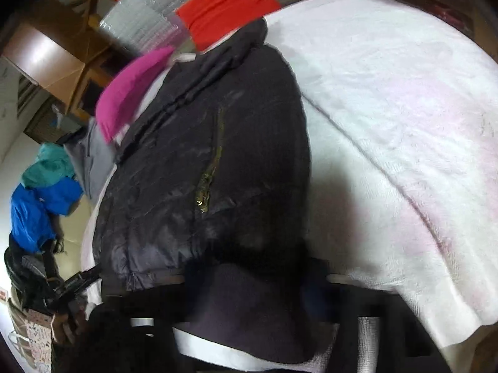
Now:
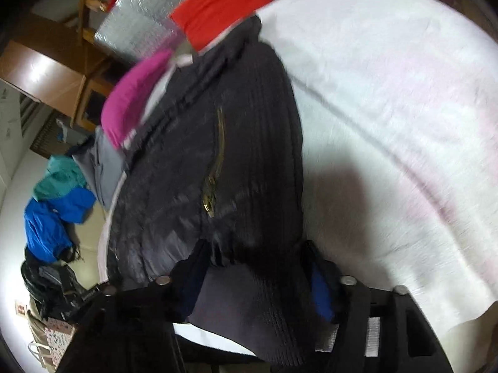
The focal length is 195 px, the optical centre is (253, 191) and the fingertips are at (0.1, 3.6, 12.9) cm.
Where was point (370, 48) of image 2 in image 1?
[381, 69]
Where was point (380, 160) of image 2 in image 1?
[384, 188]
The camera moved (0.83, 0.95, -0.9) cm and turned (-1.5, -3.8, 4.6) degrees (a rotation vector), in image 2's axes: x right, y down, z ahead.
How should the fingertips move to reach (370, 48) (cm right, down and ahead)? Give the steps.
In image 1: (381, 69)
Lens distortion: too large to triangulate
Estimated depth ≈ 14.3 cm
Right of the camera ≈ 13.0 cm
Down from the camera ≈ -15.9 cm
Offset = (right, down, depth) - fingertips = (13.0, -15.9, 14.3) - (0.1, 3.6, 12.9) = (12.9, -19.5, 1.4) cm
Between the fingers? no
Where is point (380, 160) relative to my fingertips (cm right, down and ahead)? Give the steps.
In image 1: (384, 188)
Lens distortion: too large to triangulate
Estimated depth ≈ 11.5 cm
Right of the camera ≈ 8.9 cm
Down from the camera ≈ -2.2 cm
Offset = (right, down, depth) - fingertips = (8.9, -2.2, 11.5) - (0.1, 3.6, 12.9) = (8.8, -5.8, -1.4) cm
Between the fingers? no
